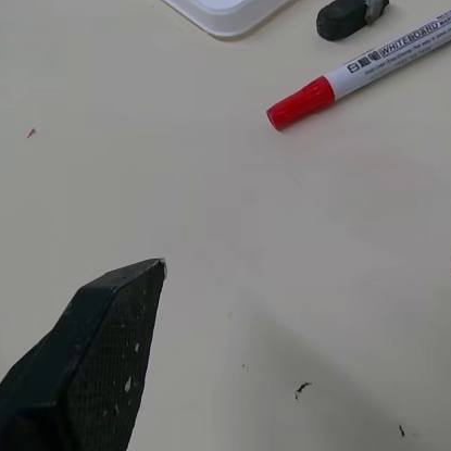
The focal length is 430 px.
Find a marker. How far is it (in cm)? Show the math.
Location: (380, 61)
Endpoints: (378, 47), (391, 71)
Size in pixels = sqrt((391 - 378)**2 + (71 - 47)**2) = 27 px
Physical size ~ 1.3 cm
Distance = focal length * physical size / size in pixels = 430 * 1.3 / 27 = 20.7 cm
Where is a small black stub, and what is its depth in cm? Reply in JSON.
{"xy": [361, 7], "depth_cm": 22.2}
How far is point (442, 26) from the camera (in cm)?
20.9
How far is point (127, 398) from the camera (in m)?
0.08
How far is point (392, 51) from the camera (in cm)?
20.7
